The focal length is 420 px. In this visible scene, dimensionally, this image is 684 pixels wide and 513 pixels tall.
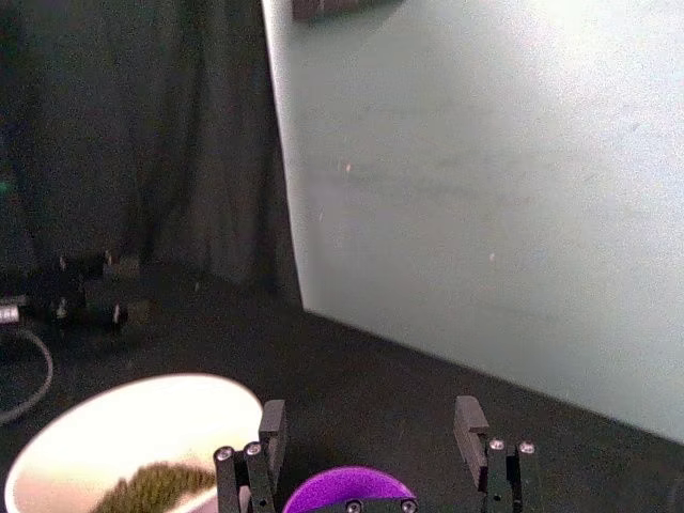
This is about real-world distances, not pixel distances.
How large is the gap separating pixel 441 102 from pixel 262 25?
0.423 meters

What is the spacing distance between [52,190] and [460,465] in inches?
31.87

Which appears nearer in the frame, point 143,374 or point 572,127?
point 143,374

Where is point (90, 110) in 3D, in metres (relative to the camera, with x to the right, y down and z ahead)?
(-0.456, -0.267, 0.758)

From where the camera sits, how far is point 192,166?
0.903 metres

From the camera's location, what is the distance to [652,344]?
0.592 metres

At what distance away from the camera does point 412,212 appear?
806 millimetres

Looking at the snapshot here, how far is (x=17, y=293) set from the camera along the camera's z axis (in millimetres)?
370

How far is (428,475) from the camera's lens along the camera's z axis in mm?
325

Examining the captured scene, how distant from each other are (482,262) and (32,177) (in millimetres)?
815

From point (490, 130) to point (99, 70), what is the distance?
2.271 ft

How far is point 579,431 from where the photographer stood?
0.356 m

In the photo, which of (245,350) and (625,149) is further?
(625,149)

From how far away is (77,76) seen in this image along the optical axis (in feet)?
2.411

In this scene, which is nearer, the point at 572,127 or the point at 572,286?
the point at 572,127

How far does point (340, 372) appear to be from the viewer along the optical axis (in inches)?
18.00

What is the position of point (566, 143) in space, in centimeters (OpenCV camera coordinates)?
(32.7, -16.5, 60.6)
